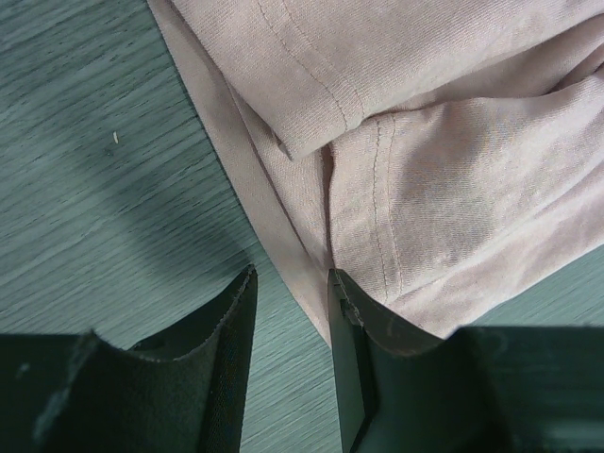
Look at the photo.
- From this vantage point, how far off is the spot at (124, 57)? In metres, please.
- 0.103 metres.
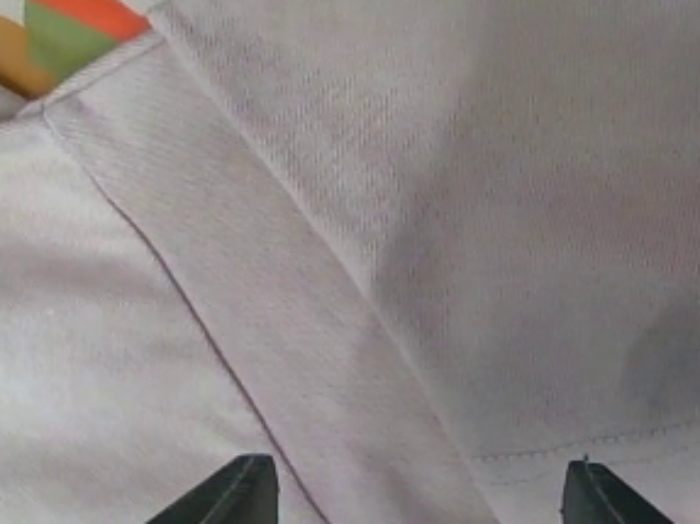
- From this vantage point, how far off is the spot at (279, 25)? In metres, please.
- 0.164 metres.
